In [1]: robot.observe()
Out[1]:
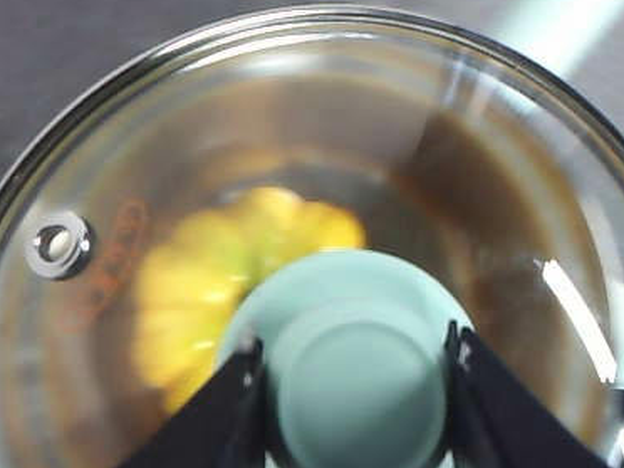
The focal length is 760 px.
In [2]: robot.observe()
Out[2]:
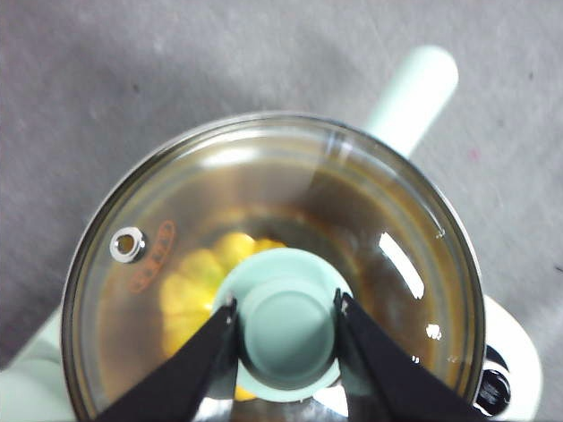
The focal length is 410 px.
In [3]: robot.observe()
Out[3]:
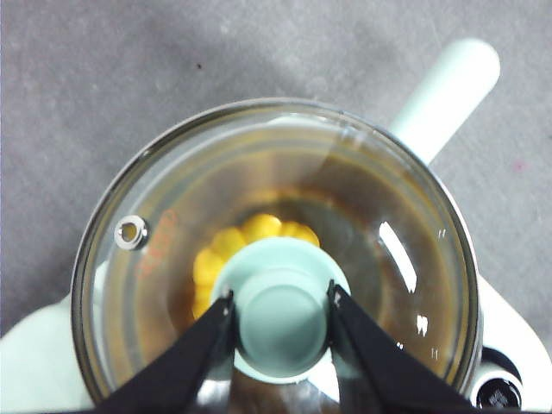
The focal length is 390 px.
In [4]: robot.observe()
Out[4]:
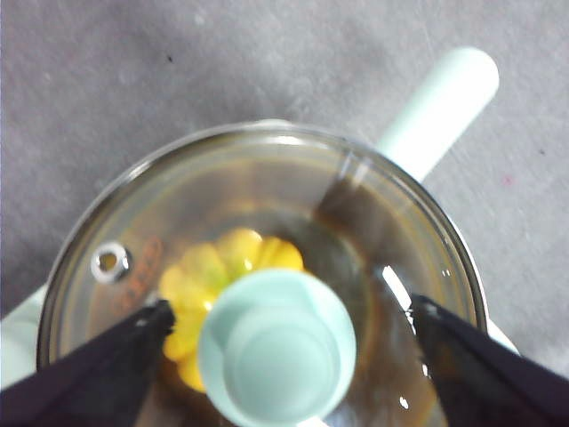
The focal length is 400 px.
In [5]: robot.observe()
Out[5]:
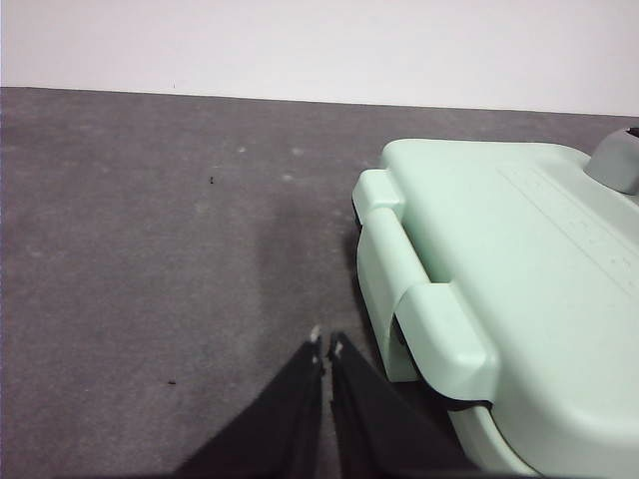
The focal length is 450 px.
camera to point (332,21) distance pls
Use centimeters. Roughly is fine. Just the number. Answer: 64
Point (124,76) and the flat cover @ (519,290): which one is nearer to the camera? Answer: flat cover @ (519,290)
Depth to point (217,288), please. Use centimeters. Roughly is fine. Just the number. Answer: 31
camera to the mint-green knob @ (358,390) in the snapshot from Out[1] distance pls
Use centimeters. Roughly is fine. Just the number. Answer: 11
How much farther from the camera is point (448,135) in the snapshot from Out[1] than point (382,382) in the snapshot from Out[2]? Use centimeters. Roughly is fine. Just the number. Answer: 9
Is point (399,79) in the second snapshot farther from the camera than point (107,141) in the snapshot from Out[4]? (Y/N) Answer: N
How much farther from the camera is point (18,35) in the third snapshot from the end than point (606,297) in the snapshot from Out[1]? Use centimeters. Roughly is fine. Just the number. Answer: 16
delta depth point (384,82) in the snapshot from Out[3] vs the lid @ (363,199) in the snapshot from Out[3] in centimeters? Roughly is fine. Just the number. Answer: 16
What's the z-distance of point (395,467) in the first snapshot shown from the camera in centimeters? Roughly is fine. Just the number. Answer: 10
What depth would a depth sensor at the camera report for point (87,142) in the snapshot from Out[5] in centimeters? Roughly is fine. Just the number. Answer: 50
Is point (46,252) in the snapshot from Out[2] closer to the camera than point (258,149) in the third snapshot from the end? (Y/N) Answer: N
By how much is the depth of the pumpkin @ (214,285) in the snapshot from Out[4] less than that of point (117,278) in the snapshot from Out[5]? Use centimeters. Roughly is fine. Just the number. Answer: 16
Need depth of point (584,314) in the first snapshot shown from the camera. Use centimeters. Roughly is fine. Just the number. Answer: 17
